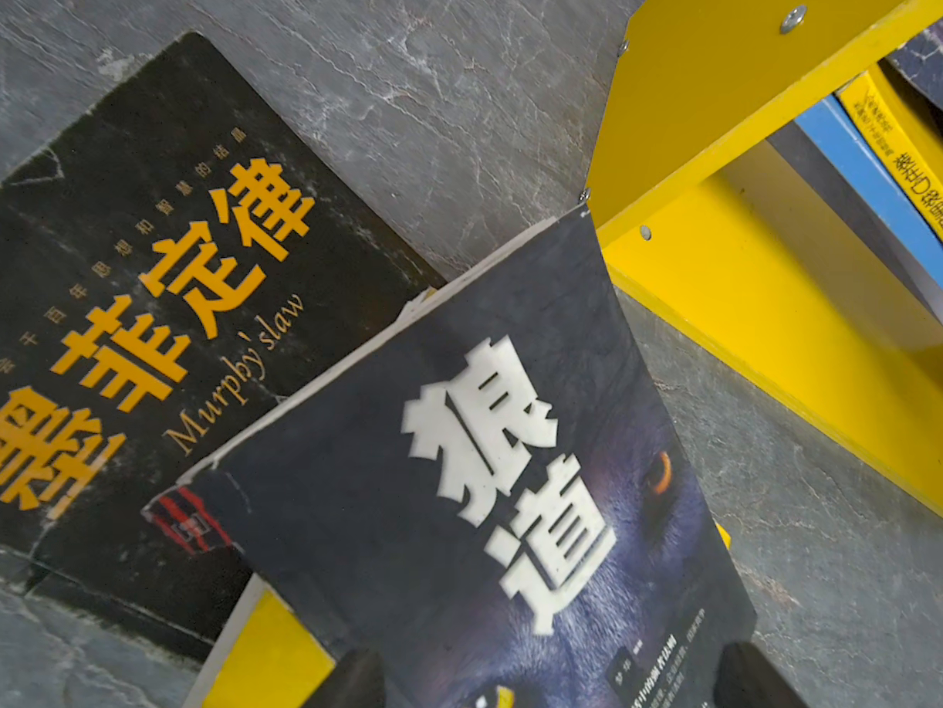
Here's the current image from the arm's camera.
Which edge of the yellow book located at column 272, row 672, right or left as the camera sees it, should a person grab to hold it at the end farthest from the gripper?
left

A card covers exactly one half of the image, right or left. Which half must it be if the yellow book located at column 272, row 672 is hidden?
left

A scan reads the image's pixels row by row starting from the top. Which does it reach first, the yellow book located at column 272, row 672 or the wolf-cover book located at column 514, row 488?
the wolf-cover book

